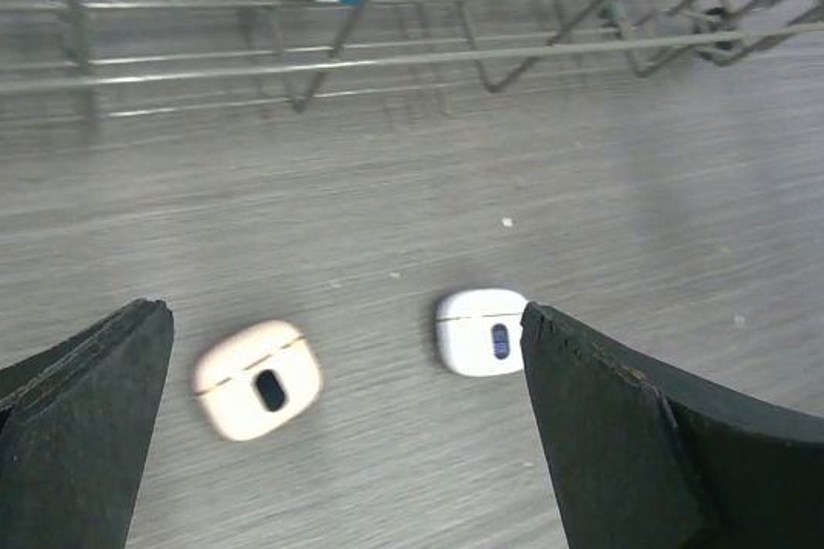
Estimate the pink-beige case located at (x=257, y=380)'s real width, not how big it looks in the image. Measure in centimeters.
5.2 centimeters.
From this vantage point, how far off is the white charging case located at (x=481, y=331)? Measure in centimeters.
30.3 centimeters.
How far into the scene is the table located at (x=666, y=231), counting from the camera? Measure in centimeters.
39.2 centimeters.
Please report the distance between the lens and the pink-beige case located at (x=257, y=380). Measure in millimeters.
259 millimeters.
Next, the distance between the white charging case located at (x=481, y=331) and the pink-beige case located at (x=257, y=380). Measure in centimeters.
11.5 centimeters.
